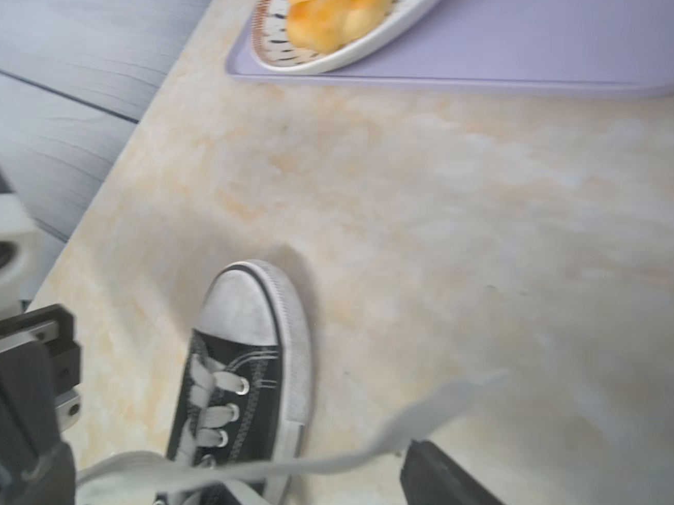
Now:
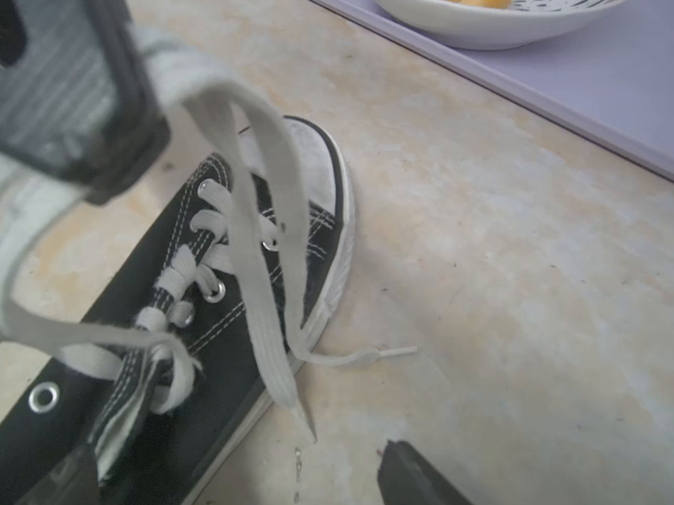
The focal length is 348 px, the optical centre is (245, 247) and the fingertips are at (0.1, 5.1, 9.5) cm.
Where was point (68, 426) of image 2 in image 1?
out of view
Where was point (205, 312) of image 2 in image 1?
[220, 453]
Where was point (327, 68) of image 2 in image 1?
[271, 153]
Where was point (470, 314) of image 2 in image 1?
[418, 373]
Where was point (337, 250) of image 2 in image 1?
[284, 373]
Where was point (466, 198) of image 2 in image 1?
[401, 241]
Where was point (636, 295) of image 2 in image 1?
[582, 287]
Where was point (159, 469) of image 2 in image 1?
out of view
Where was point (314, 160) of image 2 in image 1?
[250, 305]
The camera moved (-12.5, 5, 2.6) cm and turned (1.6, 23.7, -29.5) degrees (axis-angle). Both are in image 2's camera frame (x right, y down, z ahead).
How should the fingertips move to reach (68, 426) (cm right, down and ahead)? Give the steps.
Same point in image 1: out of view, so can't triangulate
Depth ≈ 10.3 cm
Right of the camera ≈ -5.2 cm
Down from the camera ≈ 4.9 cm
From the fingertips = (right, down, depth) - fingertips = (-5.2, 4.9, 10.3) - (0.1, 5.1, 9.5) = (-5.3, -0.2, 0.8) cm
Between the fingers? no
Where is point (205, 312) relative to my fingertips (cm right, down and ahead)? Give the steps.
Same point in image 1: (220, 453)
Lens distortion: small
Without the rotation = (220, 453) rotated by (-1.6, -23.7, 29.5) degrees = (-66, 420)
Shift in x = -66 - 205 = -271 px
Pixels from centre = -66 - 245 = -311 px
Depth = (focal length · move right - pixels from centre · move ahead) / shift = (348 · (-12.5) - (-311) · 2.6) / (-271) = (-4350 - (-808.6)) / (-271) = -3541.4 / (-271) = 13.1 cm
Right of the camera = (x - centre x) · depth / focal length = (205 - 245) · 13.1 / 348 = -1.5 cm
Down from the camera = (y - centre y) · depth / focal length = (312 - 247) · 13.1 / 348 = 2.4 cm
From the fingertips = (right, down, depth) - fingertips = (-1.5, 2.4, 13.1) - (0.1, 5.1, 9.5) = (-1.6, -2.7, 3.6) cm
Between the fingers? no
